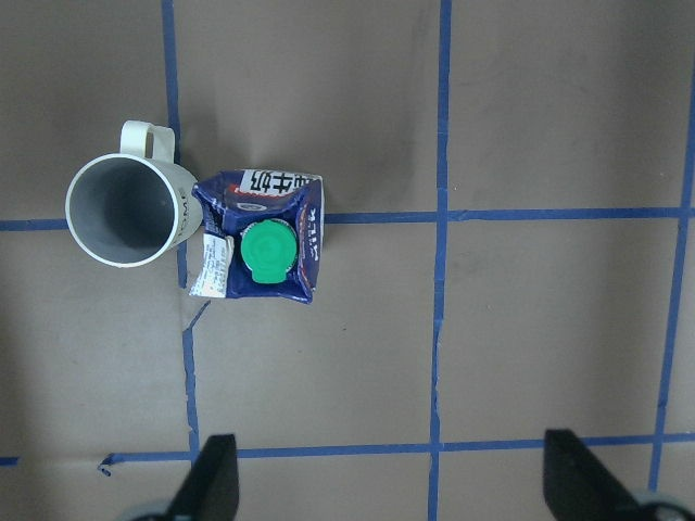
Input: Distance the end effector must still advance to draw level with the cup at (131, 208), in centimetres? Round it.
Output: 31 cm
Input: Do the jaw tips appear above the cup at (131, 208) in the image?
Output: No
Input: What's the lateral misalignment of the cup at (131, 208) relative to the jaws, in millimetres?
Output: Left by 212 mm
